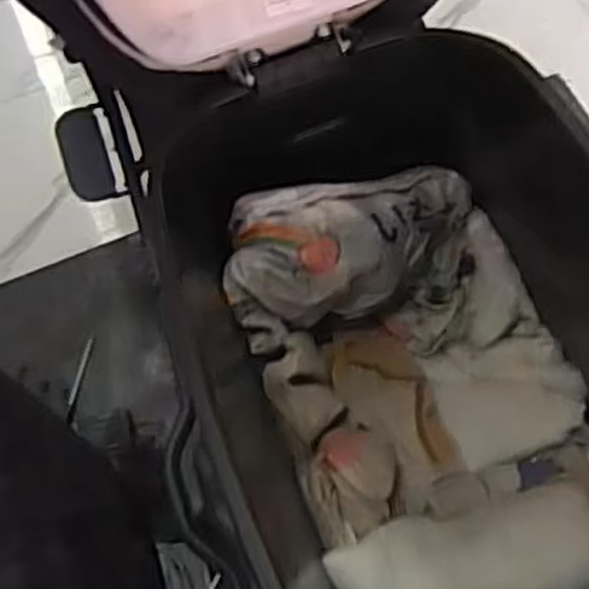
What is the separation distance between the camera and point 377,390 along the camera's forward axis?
779mm

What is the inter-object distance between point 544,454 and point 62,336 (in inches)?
42.73

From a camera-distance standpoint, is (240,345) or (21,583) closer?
(21,583)

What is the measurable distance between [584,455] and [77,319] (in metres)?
1.106

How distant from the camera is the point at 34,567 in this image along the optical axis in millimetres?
371

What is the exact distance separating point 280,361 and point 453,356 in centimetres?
16.9

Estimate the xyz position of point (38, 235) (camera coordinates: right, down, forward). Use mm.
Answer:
(-496, -115, 1708)

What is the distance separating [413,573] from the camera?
2.008 feet

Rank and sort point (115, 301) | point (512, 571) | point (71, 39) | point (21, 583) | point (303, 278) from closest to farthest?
point (21, 583) < point (512, 571) < point (303, 278) < point (71, 39) < point (115, 301)

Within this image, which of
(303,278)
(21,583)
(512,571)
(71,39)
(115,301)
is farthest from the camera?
(115,301)

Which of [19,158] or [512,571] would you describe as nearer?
[512,571]

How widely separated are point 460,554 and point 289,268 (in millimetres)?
258

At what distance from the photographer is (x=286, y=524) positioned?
69.6 centimetres

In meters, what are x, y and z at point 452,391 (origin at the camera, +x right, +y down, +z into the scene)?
(0.141, 0.087, 0.774)

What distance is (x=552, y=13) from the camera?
1.908m

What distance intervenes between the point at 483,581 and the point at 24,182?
4.581ft

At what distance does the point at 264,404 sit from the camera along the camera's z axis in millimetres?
732

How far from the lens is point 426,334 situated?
786 millimetres

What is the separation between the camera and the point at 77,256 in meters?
1.677

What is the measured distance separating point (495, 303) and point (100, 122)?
0.876 metres

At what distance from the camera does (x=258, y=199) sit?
73.5 cm

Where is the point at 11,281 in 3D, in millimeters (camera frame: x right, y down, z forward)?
(-527, -25, 1653)

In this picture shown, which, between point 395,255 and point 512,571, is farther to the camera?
point 395,255
